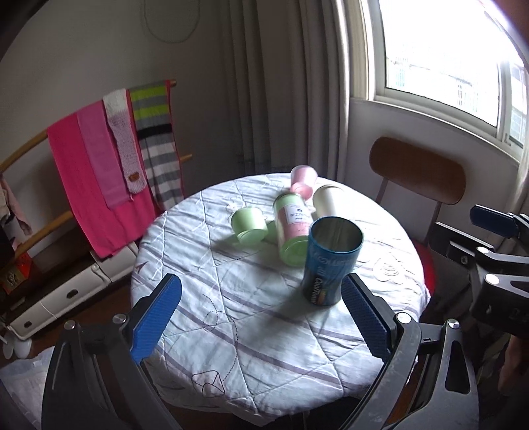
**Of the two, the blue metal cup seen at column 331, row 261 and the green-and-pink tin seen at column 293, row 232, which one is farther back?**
green-and-pink tin

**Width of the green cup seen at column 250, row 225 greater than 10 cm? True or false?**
False.

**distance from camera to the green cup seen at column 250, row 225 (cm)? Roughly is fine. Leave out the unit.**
34

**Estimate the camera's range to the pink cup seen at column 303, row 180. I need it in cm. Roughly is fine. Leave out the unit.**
44

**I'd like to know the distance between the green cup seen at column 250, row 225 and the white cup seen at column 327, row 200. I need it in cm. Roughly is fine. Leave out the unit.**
15

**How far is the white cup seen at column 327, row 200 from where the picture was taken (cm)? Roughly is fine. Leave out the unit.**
36

